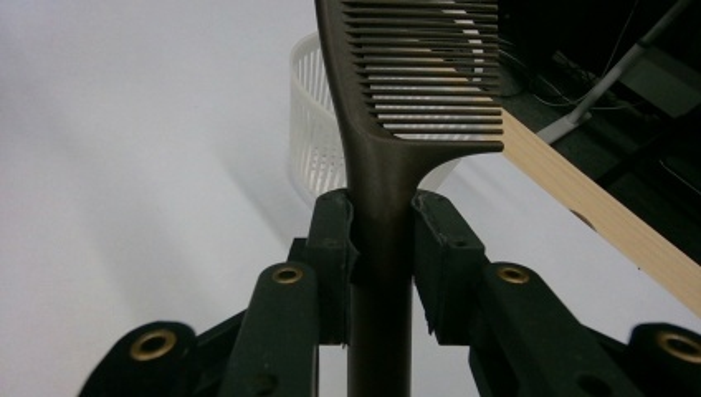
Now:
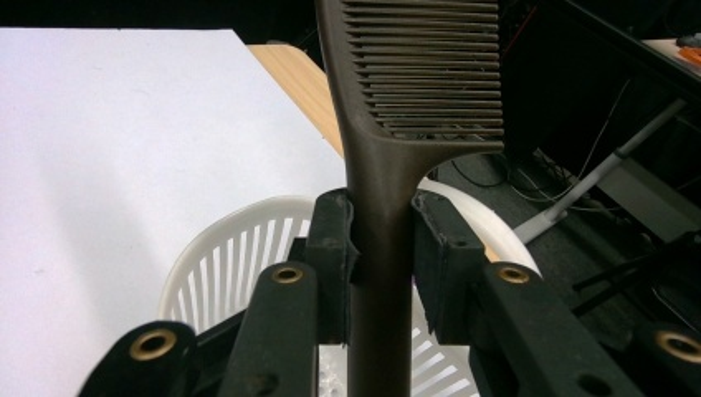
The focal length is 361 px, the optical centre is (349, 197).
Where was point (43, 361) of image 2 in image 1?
[213, 146]
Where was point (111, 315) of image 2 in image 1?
[240, 127]
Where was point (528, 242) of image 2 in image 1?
[551, 143]
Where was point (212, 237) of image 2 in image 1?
[304, 46]
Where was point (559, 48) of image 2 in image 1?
out of view
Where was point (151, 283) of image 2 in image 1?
[257, 112]
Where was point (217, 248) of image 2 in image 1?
[306, 56]
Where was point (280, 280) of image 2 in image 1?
on the gripper
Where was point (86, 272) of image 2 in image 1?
[219, 107]
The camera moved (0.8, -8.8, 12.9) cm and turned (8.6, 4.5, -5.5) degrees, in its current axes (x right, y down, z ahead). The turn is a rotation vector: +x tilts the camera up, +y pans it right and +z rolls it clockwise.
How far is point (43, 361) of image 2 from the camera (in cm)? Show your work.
Same point in image 1: (213, 146)
Lens distortion: small
Without the rotation = (213, 146) rotated by (-8.6, -4.5, 5.5) degrees = (185, 185)
Shift in y = 185 - 361 = -176 px
Pixels from centre = 185 - 197 = -12 px
Depth = (focal length * move down - pixels from centre * move ahead) / shift = (361 * (-8.8) - (-12) * 12.9) / (-176) = (-3176.8 - (-154.8)) / (-176) = -3022 / (-176) = 17.2 cm
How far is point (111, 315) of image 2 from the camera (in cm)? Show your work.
Same point in image 1: (240, 127)
Lens distortion: small
Without the rotation = (240, 127) rotated by (-8.6, -4.5, 5.5) degrees = (216, 169)
Shift in y = 169 - 315 = -146 px
Pixels from centre = 169 - 197 = -28 px
Depth = (focal length * move down - pixels from centre * move ahead) / shift = (361 * (-8.8) - (-28) * 12.9) / (-146) = (-3176.8 - (-361.2)) / (-146) = -2815.6 / (-146) = 19.3 cm
